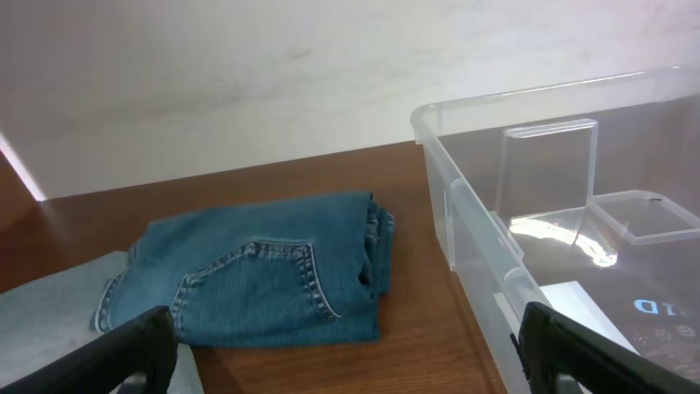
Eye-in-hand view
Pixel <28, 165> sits 62.1cm from the camera.
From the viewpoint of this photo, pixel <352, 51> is 55.5cm away.
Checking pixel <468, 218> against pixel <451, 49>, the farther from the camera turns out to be pixel <451, 49>.
